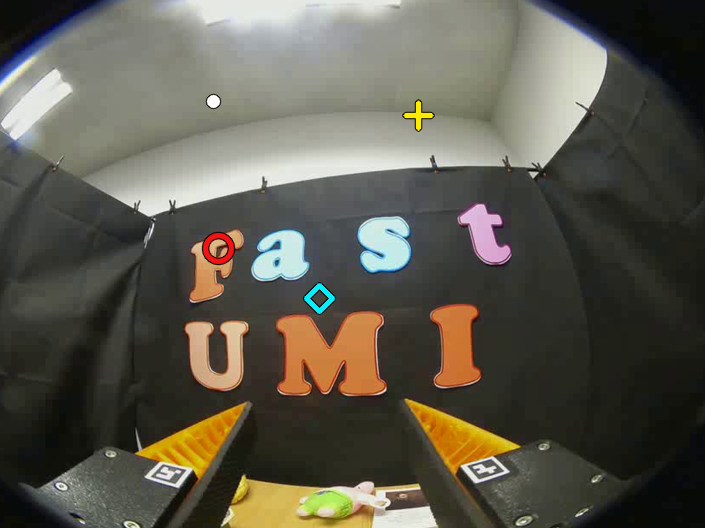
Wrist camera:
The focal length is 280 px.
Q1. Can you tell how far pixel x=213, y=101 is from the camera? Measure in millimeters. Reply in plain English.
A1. Maybe 1949 mm.

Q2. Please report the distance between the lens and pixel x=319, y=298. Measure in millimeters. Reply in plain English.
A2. Around 970 mm.

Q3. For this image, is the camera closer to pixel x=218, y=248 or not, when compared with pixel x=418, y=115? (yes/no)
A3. yes

